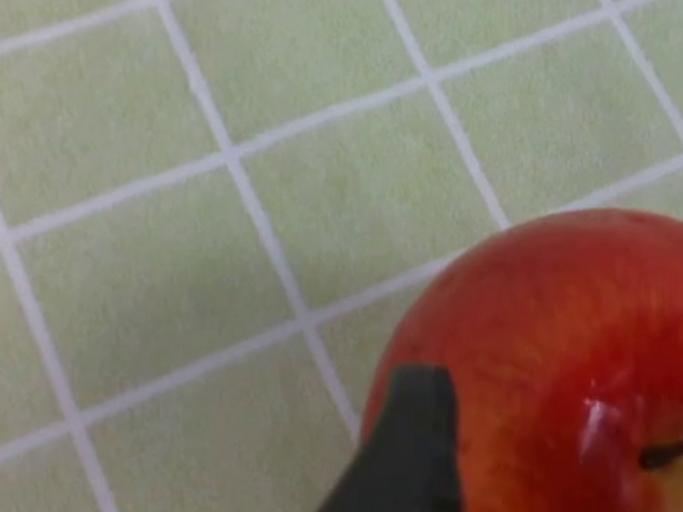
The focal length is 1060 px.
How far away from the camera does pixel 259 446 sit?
21.6 centimetres

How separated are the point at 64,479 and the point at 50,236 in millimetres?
50

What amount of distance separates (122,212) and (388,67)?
0.223ft

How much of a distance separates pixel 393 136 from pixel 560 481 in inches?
4.51

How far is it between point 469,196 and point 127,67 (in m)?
0.081

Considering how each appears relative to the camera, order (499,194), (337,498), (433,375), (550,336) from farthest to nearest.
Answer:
(499,194)
(550,336)
(433,375)
(337,498)

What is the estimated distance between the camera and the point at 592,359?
14.4 centimetres

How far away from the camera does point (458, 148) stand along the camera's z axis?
23.8 centimetres

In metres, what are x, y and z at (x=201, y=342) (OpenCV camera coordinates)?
(-0.029, 0.018, 0.222)

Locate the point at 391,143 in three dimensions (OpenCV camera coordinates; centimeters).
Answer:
(1.1, -2.5, 23.8)

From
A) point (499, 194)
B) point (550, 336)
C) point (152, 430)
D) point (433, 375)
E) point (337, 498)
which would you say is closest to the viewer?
point (337, 498)

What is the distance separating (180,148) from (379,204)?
0.148 feet

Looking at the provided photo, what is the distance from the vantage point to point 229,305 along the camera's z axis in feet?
0.737

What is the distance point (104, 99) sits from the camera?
0.237 m

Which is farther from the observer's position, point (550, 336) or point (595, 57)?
point (595, 57)

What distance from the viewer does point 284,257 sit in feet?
0.749

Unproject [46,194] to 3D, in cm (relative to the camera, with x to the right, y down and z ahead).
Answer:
(-6.3, -1.3, 23.0)

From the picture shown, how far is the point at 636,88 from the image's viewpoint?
246 mm

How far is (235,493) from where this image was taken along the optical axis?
212 millimetres

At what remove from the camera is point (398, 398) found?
0.100m

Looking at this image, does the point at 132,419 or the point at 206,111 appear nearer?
the point at 132,419

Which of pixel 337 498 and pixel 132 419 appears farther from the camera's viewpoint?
pixel 132 419
